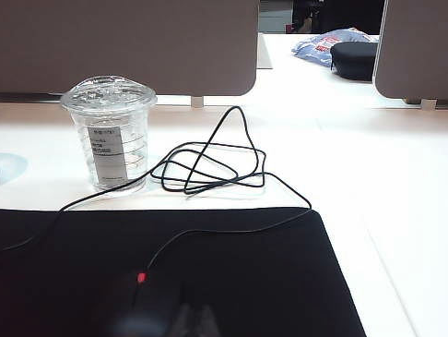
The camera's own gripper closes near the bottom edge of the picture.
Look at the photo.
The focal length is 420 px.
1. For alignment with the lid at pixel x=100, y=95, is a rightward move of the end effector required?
No.
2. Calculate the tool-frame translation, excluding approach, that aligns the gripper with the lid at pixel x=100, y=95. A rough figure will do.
14 centimeters to the left; 9 centimeters down.
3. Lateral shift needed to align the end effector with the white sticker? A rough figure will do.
13 centimeters to the left.
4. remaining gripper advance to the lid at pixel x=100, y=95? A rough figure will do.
34 centimeters.
